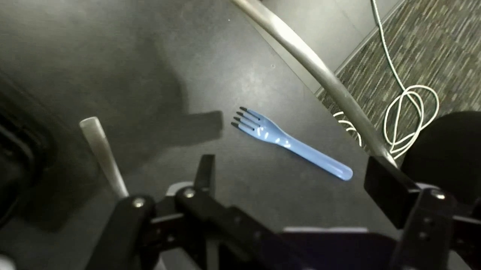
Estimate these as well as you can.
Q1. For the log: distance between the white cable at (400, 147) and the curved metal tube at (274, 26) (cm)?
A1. I get 129.8 centimetres.

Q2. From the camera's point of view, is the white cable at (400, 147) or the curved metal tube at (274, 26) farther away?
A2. It would be the white cable.

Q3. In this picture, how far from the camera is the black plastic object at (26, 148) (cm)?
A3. The black plastic object at (26, 148) sits about 21.2 centimetres away.

